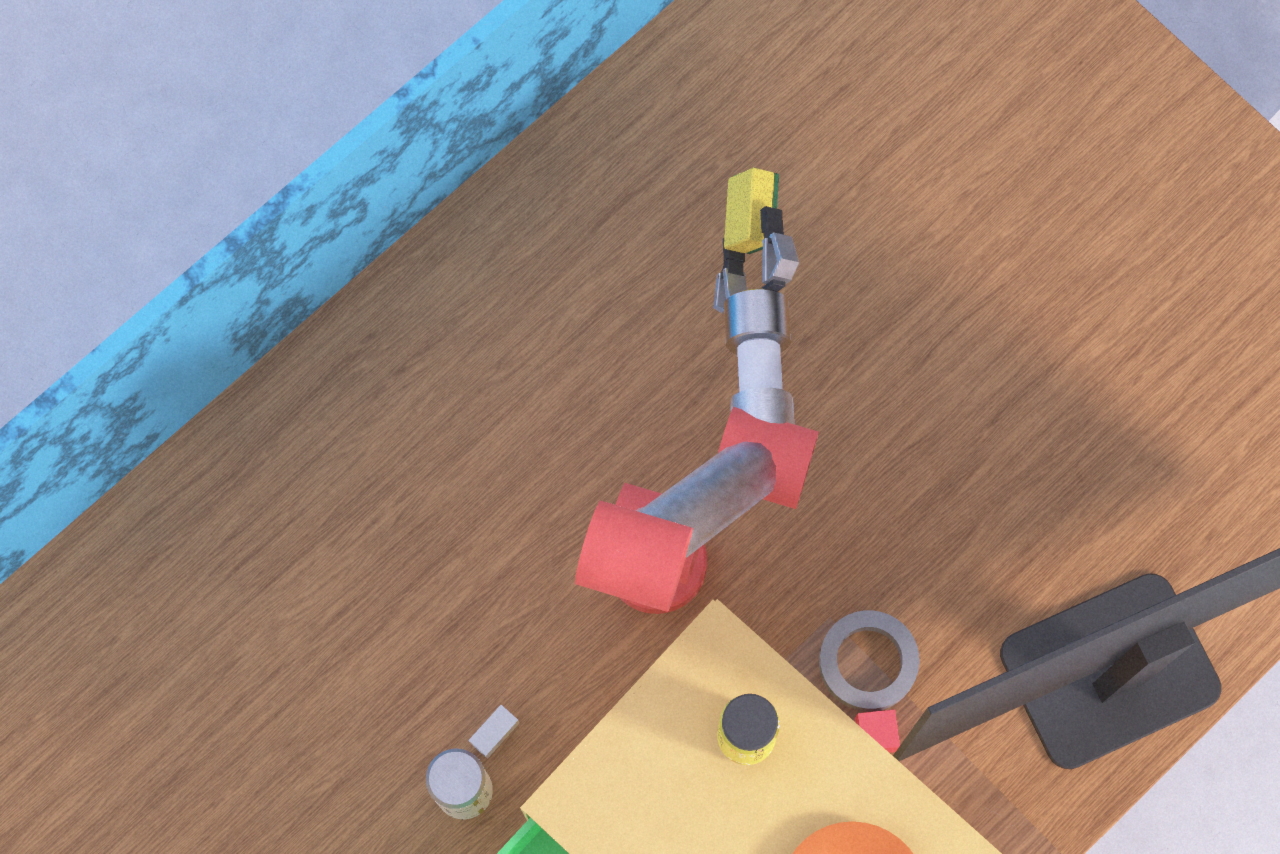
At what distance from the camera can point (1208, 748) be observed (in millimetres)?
3403

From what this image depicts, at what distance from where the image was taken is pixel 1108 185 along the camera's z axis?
290.3cm

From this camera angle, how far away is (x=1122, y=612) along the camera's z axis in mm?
2752

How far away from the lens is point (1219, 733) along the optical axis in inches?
134.18

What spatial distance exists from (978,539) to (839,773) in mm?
434

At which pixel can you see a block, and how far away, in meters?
(494, 731), 2.705 meters

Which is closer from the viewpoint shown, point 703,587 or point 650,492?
point 650,492

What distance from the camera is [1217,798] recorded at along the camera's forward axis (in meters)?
3.384

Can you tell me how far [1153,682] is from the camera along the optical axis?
8.955 ft

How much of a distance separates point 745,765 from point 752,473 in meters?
0.309

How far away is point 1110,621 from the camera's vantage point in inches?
108.23

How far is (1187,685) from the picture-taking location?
272.8cm

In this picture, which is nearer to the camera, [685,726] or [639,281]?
[685,726]

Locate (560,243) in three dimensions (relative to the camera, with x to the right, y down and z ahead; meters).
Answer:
(-0.097, -0.225, 2.890)

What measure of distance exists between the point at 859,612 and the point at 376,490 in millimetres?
590

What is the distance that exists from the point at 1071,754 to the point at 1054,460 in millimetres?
351

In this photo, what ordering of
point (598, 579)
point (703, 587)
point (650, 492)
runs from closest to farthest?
point (598, 579) < point (650, 492) < point (703, 587)

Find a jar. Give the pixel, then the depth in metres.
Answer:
(748, 729), 2.372 metres

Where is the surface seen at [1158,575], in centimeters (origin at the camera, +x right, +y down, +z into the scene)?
(60.8, 17.4, 276.4)
